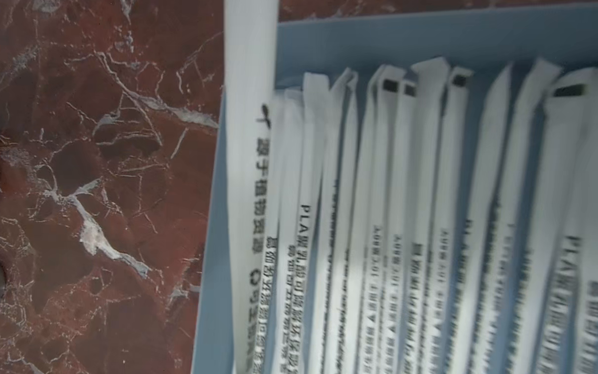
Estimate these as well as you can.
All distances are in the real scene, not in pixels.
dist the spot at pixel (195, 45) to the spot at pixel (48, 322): 0.227 metres
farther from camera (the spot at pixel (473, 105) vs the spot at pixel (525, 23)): The spot at pixel (473, 105)
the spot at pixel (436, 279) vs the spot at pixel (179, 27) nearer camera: The spot at pixel (436, 279)
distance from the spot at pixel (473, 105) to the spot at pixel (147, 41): 0.205 metres
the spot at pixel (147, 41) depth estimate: 0.227 metres
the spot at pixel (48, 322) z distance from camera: 0.225 metres
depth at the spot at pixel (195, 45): 0.219 metres
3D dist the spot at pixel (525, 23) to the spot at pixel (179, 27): 0.188 metres
